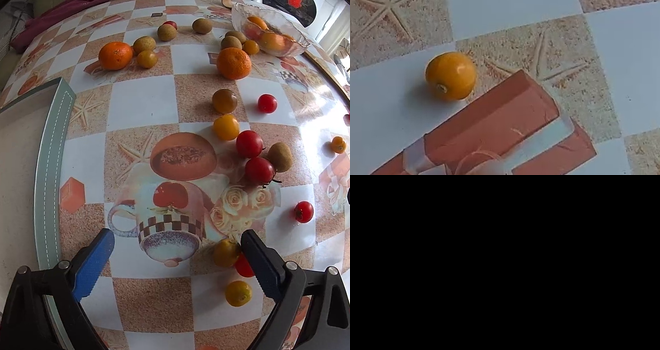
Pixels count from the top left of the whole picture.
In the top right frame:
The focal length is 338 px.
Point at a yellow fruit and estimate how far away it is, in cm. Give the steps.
Location: (450, 75)
Edges: (426, 80), (476, 72)
Size in pixels = √((476 - 426)² + (80 - 72)²) = 51 px
True size ≈ 2.2 cm
Depth = focal length · true size / size in pixels = 338 · 2.2 / 51 = 14.6 cm
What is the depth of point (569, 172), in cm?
14.2
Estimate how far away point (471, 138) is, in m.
0.150
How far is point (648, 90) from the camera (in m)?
0.143
